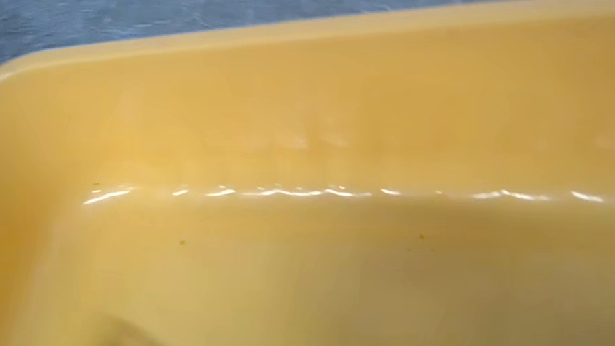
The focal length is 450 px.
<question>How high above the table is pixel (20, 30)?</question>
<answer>0.0 cm</answer>
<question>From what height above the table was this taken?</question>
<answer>17.2 cm</answer>
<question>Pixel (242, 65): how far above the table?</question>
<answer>6.7 cm</answer>
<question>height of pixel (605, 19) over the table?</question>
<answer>7.3 cm</answer>
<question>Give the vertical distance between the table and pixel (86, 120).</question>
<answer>5.0 cm</answer>
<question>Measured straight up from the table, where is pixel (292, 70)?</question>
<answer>6.4 cm</answer>
